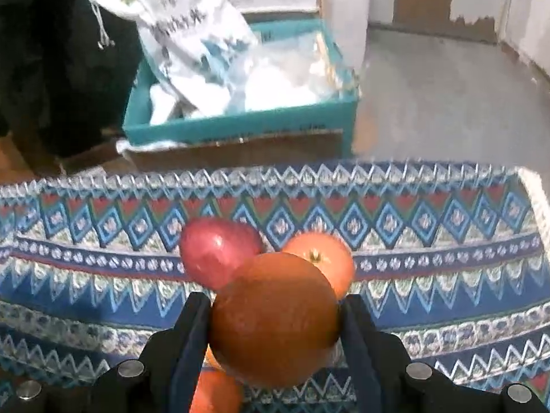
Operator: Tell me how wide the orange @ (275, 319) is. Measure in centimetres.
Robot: About 4.2 centimetres across.
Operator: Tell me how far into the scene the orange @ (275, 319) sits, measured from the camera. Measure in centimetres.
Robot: 10.2 centimetres from the camera.
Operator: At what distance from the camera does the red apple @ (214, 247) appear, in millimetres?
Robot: Somewhere near 267 millimetres.
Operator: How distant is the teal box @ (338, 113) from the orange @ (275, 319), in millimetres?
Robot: The distance is about 434 millimetres.
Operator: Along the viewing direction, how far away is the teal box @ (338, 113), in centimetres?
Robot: It's about 48.7 centimetres away.
